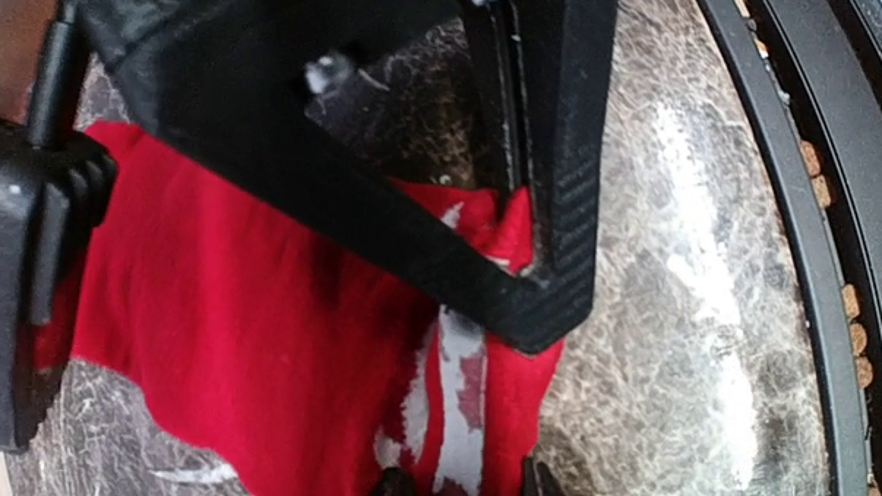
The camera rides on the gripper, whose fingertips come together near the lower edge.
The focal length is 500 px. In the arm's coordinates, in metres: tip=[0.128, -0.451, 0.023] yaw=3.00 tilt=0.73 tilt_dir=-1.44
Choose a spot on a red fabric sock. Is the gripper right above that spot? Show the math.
Red fabric sock: pixel (274, 350)
Going straight down, the gripper lands at: (466, 481)
Gap right in the picture: about -0.045 m
Gap up in the picture: about 0.027 m
Picture right, in the arm's axes = (cos(yaw), sin(yaw)) = (cos(3.00), sin(3.00)) = (-0.990, 0.141)
Picture up, in the arm's axes = (-sin(yaw), cos(yaw)) = (-0.141, -0.990)
Move = gap right * picture right + gap up * picture up = -0.045 * (-0.990, 0.141) + 0.027 * (-0.141, -0.990) = (0.041, -0.033) m
Target = tip + move = (0.128, -0.451) + (0.041, -0.033) = (0.169, -0.484) m
Length of the move = sqrt(0.041^2 + (-0.033)^2) = 0.053 m
Lined up (within 0.02 m)? 0.053 >= 0.02, so no
